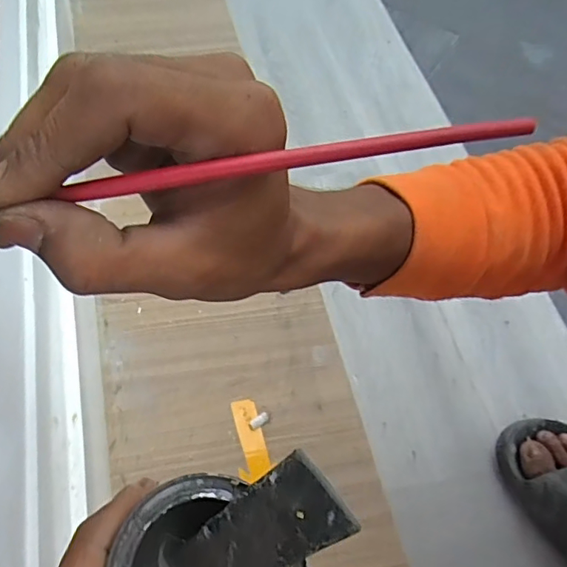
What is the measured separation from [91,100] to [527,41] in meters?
1.089

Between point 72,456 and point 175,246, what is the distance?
318mm

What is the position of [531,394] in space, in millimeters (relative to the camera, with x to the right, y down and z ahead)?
(293, 136, 702)

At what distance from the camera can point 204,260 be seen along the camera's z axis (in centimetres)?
17.1

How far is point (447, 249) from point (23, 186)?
8.79 inches

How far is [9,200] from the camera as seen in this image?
5.28 inches

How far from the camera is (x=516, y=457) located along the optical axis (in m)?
0.646

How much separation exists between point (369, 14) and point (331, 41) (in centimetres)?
13.6

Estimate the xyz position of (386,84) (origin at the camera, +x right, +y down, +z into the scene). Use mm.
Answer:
(173, -355, 978)

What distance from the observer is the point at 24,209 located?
0.447ft

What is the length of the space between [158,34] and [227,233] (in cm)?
96.1

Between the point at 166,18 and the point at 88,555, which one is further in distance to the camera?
the point at 166,18

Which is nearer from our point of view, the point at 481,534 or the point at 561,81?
the point at 481,534

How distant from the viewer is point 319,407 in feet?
2.151

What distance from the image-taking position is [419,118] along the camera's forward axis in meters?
0.985

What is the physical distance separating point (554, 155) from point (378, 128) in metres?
0.648

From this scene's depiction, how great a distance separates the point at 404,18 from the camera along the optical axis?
1.070 metres

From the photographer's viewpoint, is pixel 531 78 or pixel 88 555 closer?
pixel 88 555

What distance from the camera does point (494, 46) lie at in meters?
1.030

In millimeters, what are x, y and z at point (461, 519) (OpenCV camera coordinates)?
(190, 262, 624)

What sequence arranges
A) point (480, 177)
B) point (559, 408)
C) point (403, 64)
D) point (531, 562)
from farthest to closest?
point (403, 64), point (559, 408), point (531, 562), point (480, 177)

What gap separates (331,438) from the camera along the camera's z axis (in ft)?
2.102

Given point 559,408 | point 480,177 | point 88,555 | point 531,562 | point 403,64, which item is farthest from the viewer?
point 403,64
